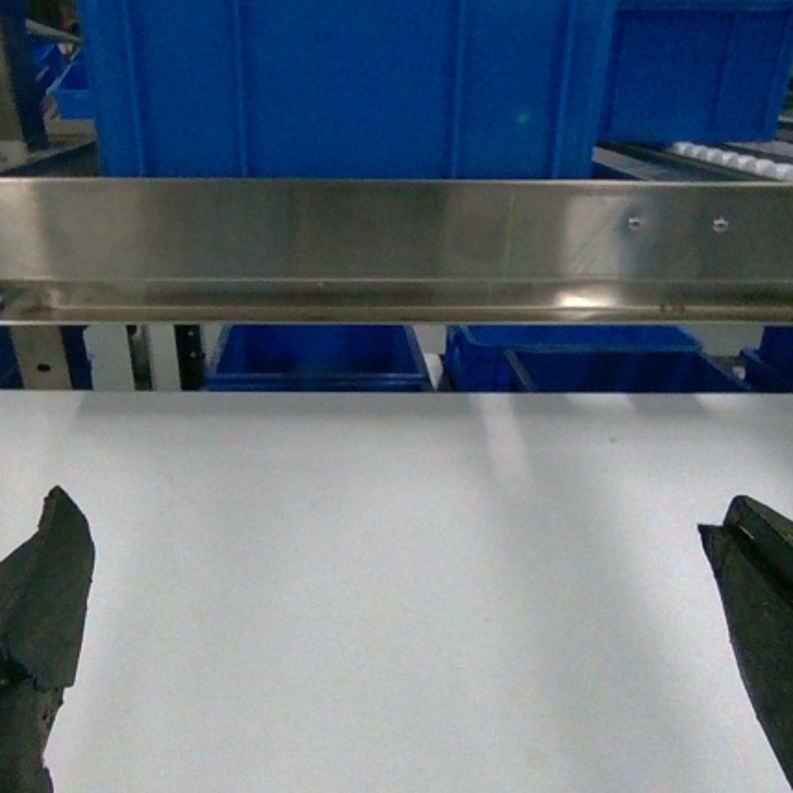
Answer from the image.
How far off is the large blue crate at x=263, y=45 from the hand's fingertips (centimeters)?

42.8 cm

